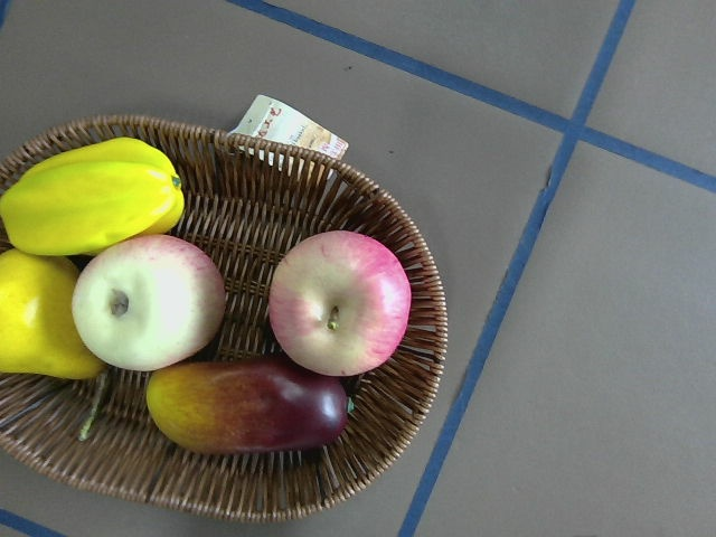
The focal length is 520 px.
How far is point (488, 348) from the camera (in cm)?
35.2
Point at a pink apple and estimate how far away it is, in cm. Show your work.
Pixel: (339, 295)
Edge pixels: (325, 374), (352, 231)
Span in pixels = sqrt((352 - 325)^2 + (374 - 231)^2) = 146 px
True span: about 7.9 cm
Distance from the camera = focal length * true span / span in pixels = 520 * 7.9 / 146 = 28.1 cm
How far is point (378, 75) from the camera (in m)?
0.354
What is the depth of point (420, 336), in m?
0.319
